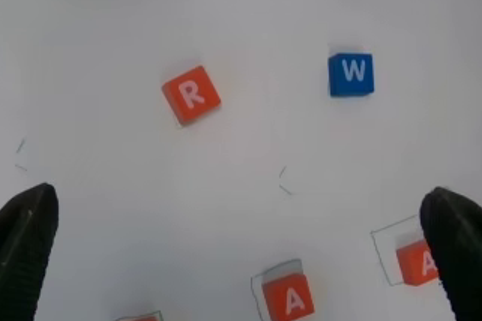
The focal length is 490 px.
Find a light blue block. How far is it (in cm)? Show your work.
Position in the image: (349, 65)
Edges: (329, 76), (372, 72)
Size in pixels = sqrt((372 - 329)**2 + (76 - 72)**2) = 43 px
Actual size ~ 3.3 cm
Distance = focal length * actual size / size in pixels = 490 * 3.3 / 43 = 37.6 cm
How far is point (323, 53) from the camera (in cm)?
37.2
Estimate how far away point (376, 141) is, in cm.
38.4
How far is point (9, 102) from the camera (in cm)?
31.2
